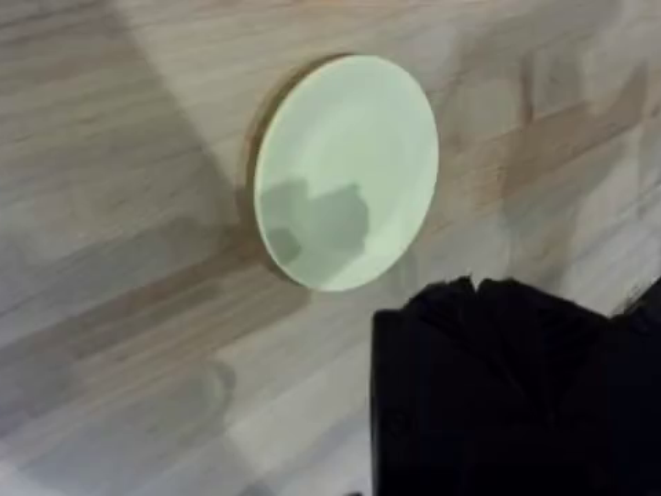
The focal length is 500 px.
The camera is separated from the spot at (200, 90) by 7.6 inches.
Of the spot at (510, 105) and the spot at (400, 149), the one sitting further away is the spot at (510, 105).
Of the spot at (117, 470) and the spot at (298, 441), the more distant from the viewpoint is the spot at (298, 441).
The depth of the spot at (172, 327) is 8.5 inches.
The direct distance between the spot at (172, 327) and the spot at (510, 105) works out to 9.6 inches.
